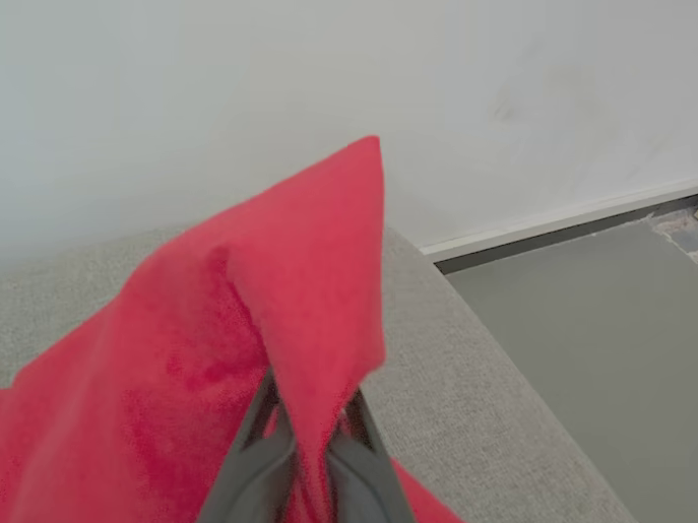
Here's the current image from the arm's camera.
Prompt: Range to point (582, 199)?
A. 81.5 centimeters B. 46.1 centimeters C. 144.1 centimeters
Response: A.

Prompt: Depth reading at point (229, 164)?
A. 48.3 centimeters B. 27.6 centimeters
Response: A.

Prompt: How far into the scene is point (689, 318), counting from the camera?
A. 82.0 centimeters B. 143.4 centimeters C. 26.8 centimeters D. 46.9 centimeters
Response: A.

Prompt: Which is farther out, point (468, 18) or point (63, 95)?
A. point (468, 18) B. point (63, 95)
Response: A.

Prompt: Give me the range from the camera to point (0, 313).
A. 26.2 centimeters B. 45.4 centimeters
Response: A.

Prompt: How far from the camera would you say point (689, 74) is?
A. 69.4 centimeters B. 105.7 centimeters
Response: A.

